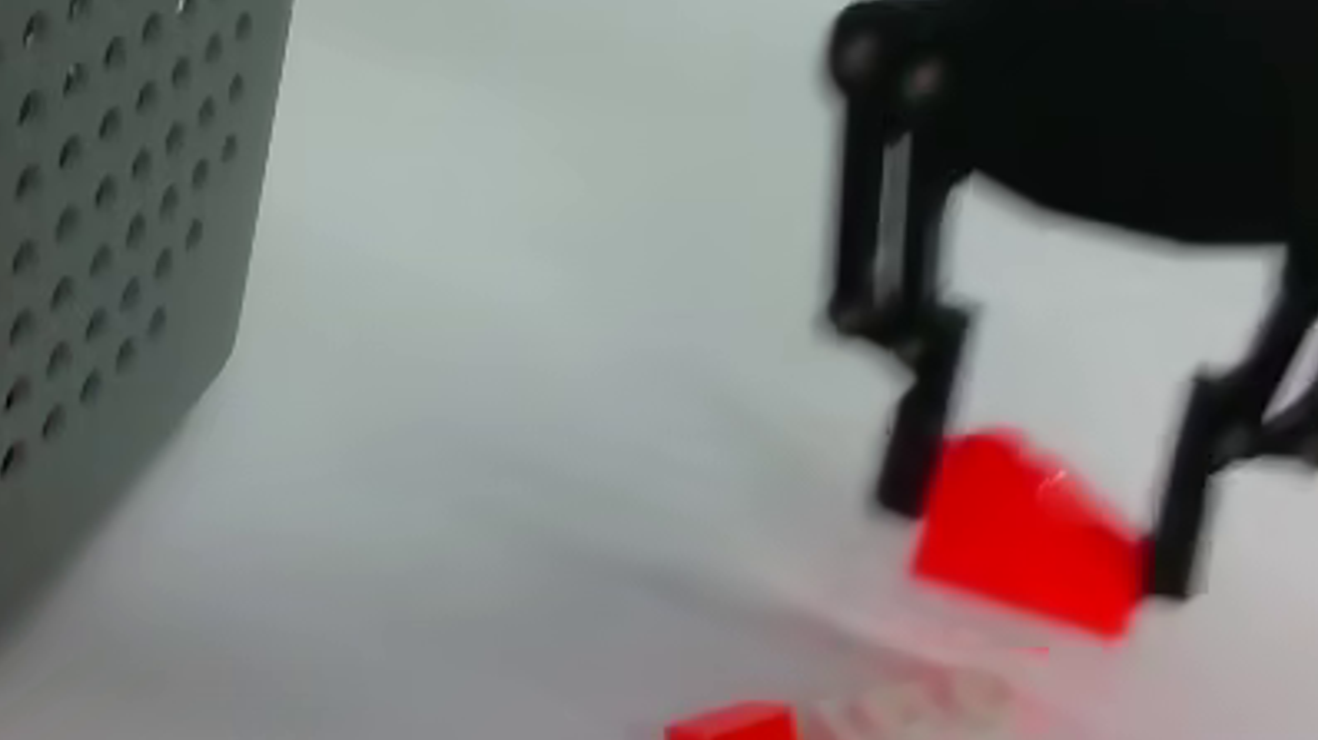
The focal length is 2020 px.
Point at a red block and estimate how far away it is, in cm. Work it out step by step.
Position in the image: (1020, 535)
Edge pixels: (930, 493), (1139, 559)
Size in the image = sqrt((1139 - 930)^2 + (559 - 493)^2) = 219 px
Real size ≈ 3.2 cm
Depth = focal length * real size / size in the image = 2020 * 3.2 / 219 = 29.5 cm
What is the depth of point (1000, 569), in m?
0.313
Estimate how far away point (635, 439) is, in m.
0.357
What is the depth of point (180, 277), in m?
0.303
